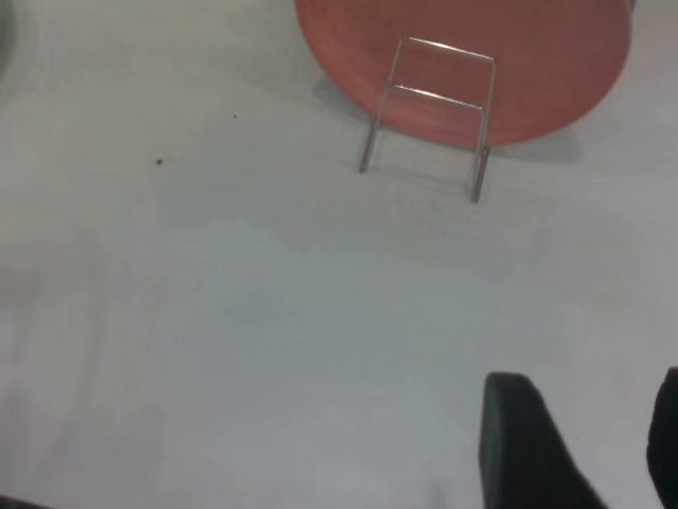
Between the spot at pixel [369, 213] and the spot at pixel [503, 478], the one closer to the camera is the spot at pixel [503, 478].
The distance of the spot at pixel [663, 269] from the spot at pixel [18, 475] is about 43.5 centimeters.
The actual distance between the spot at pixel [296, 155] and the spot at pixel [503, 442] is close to 39.7 centimeters.
